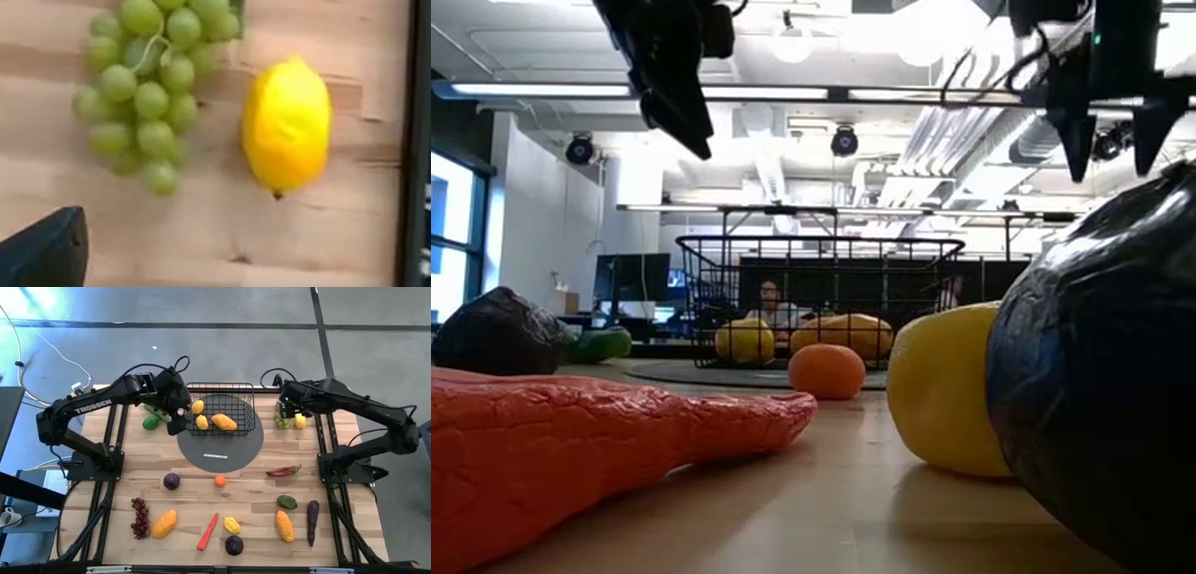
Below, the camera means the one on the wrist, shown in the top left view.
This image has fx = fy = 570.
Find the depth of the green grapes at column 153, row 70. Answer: 10.9 inches
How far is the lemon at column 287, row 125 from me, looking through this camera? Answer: 11.0 inches
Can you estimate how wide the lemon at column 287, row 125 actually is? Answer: 1.8 inches
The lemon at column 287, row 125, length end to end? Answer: 2.7 inches
